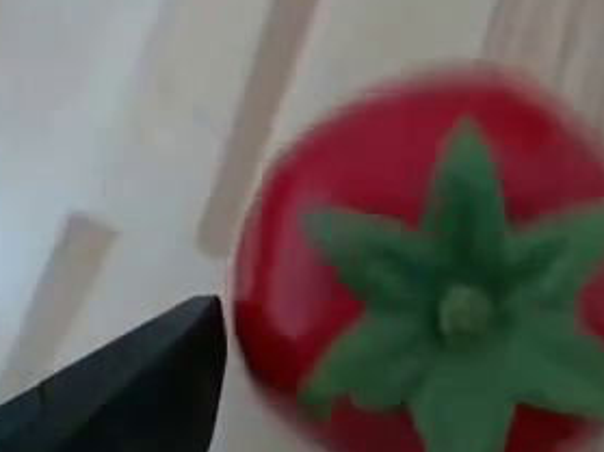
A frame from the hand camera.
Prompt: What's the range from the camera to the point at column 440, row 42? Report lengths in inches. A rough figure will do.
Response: 7 inches.

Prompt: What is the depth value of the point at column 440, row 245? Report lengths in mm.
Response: 83 millimeters.

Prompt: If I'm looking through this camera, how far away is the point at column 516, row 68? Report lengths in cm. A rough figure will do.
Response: 16 centimeters.

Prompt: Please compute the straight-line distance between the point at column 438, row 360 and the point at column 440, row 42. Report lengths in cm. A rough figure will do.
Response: 11 centimeters.

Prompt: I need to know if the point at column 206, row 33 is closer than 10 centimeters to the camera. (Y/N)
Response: N.

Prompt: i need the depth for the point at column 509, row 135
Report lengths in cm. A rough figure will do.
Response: 9 centimeters.

